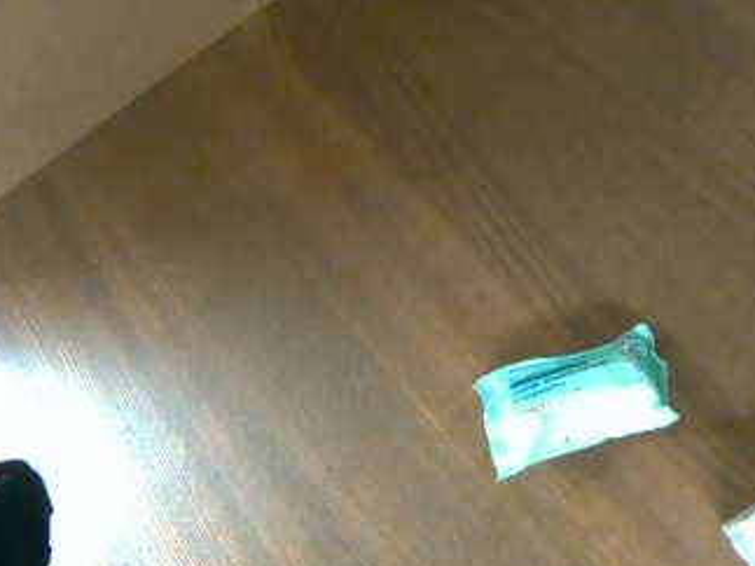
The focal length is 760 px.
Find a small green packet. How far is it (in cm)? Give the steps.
Location: (569, 403)
Edges: (487, 428), (667, 370)
Span in the image = √((667 − 487)² + (428 − 370)²) = 189 px
Real span ≈ 11.5 cm
Distance from the camera = focal length × real span / span in the image = 760 × 11.5 / 189 = 46.2 cm
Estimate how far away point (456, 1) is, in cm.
63.1
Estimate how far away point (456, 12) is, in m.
0.63
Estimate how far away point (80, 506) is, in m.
0.50
